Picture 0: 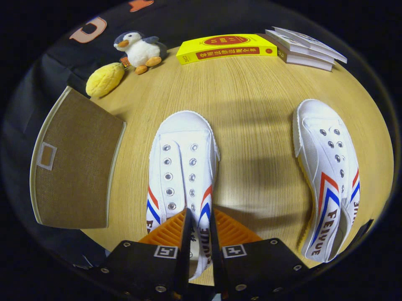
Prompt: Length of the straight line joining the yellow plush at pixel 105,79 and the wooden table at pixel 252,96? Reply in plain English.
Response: About 469 mm.

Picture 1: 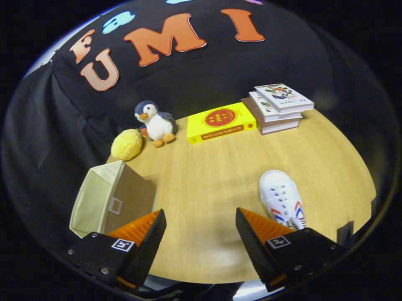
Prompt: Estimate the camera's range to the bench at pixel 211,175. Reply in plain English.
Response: It's roughly 386 mm from the lens.

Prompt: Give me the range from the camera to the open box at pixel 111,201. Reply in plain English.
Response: Estimated at 227 mm.

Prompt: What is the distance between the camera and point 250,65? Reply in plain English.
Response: It's about 530 mm away.

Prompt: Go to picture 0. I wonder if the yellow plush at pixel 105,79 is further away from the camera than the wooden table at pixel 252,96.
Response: yes

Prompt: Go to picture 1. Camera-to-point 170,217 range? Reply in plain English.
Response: Somewhere near 318 mm.

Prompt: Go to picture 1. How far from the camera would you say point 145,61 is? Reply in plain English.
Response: It's 524 mm away.

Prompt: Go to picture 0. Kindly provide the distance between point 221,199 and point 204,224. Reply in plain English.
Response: 47 mm or so.

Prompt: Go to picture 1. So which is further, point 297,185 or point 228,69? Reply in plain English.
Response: Farther: point 228,69

